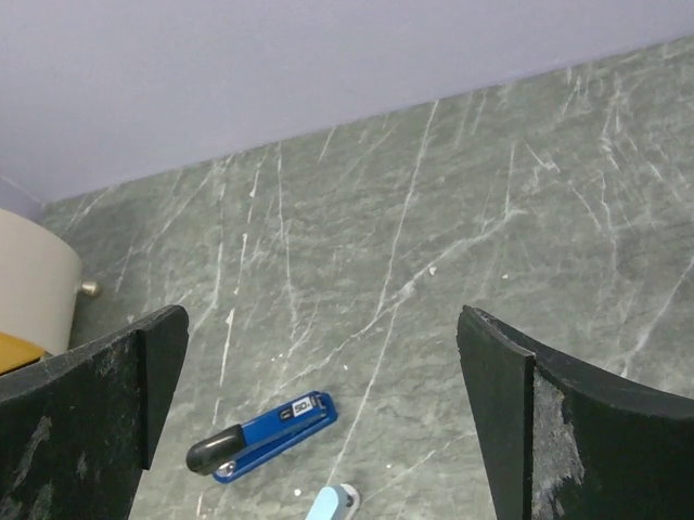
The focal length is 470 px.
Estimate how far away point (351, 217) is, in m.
0.597
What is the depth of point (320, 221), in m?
0.616
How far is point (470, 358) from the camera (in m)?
0.133
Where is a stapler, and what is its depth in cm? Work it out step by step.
Position in the image: (248, 443)
Edge pixels: (195, 472), (332, 403)
Size in the image = √((332 - 195)² + (472 - 403)²) = 153 px
True size ≈ 15.0 cm
Distance = focal length · true size / size in the image = 470 · 15.0 / 153 = 46.1 cm
